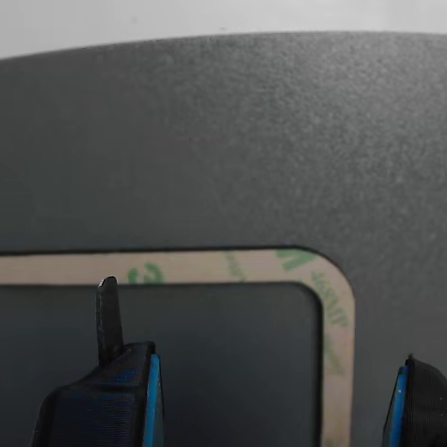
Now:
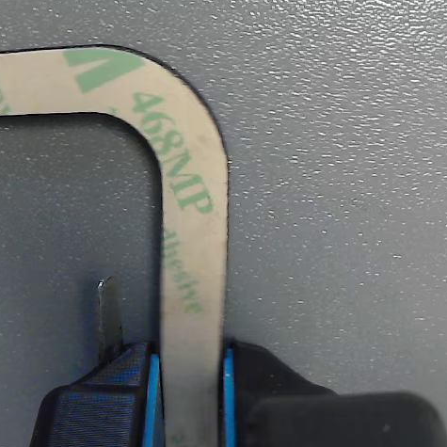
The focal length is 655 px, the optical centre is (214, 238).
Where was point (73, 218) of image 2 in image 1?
[273, 332]
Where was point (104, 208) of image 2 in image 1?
[290, 326]
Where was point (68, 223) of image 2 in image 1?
[270, 335]
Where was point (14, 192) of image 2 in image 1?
[240, 320]
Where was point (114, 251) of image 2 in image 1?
[294, 348]
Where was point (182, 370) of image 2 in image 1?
[329, 407]
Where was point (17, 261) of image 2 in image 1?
[239, 356]
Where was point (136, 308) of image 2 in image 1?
[305, 377]
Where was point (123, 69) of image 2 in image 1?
[306, 259]
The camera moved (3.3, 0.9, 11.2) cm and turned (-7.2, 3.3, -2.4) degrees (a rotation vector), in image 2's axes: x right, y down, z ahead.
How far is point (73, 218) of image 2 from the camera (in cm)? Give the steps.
In image 1: (273, 332)
Lens distortion: small
Without the rotation = (273, 332) rotated by (7.2, -3.3, 2.4) degrees = (232, 250)
Disparity in x = 232 - 73 = 159 px
Pixels from centre = 232 - 214 = 18 px
Depth = (focal length · move right - pixels from centre · move ahead) / disparity = (655 · 3.3 - 18 · 11.2) / 159 = (2161.5 - 201.6) / 159 = 1959.9 / 159 = 12.3 cm
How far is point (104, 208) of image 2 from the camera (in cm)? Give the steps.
In image 1: (290, 326)
Lens distortion: small
Without the rotation = (290, 326) rotated by (7.2, -3.3, 2.4) degrees = (249, 245)
Disparity in x = 249 - 104 = 145 px
Pixels from centre = 249 - 214 = 35 px
Depth = (focal length · move right - pixels from centre · move ahead) / disparity = (655 · 3.3 - 35 · 11.2) / 145 = (2161.5 - 392) / 145 = 1769.5 / 145 = 12.2 cm
